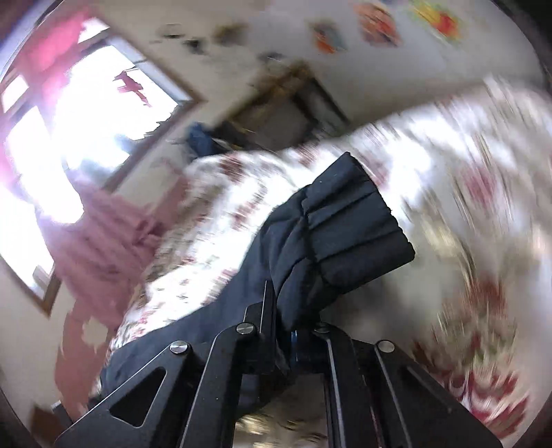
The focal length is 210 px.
The Euclidean distance from the surface at (168,135) to the surface at (276,50) measures 4.0 feet.
Of the surface at (262,60) and the surface at (168,135), the one with the larger depth is the surface at (262,60).
In camera coordinates, the surface at (209,220) has a depth of 2.5 feet.
Of the surface at (210,276) and the surface at (346,100), the more distant from the viewpoint is the surface at (346,100).
The photo places the surface at (246,87) at a depth of 4.6 feet.
The photo places the surface at (276,50) at a depth of 4.4 feet.
